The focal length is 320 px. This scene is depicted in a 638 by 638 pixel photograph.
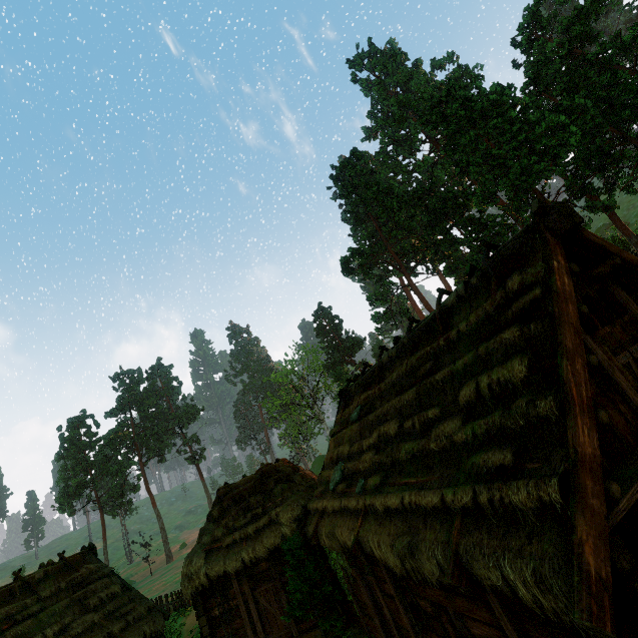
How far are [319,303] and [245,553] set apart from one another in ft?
145

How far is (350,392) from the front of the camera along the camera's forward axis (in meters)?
14.9

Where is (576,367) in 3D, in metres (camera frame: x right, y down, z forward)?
(3.65, 0.68, 4.53)

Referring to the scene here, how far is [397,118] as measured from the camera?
143 feet

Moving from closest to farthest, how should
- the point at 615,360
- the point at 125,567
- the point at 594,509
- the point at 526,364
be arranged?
the point at 594,509 → the point at 526,364 → the point at 615,360 → the point at 125,567

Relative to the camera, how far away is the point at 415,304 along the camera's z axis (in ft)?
204

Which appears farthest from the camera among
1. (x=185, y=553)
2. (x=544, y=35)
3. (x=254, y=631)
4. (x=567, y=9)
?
(x=567, y=9)

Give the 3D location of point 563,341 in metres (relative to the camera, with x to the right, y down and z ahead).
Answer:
(3.66, 0.33, 4.79)

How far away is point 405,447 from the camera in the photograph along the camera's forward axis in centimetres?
766

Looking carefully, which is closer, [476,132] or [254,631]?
[254,631]

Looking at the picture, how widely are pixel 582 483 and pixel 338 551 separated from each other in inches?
350

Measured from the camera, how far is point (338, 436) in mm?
13655

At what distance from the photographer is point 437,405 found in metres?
7.22

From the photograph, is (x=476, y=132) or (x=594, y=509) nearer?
(x=594, y=509)

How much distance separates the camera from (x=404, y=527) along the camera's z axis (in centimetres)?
658

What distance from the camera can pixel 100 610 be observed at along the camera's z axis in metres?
15.0

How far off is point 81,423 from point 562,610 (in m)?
75.7

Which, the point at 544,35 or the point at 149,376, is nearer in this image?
the point at 544,35

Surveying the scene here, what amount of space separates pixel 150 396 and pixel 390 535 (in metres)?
69.6

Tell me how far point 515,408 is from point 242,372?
7815 cm

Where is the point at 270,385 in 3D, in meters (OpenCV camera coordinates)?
(-11.13, 15.28, 74.12)

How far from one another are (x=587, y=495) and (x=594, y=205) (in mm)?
34215

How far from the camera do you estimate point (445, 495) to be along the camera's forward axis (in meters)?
5.56
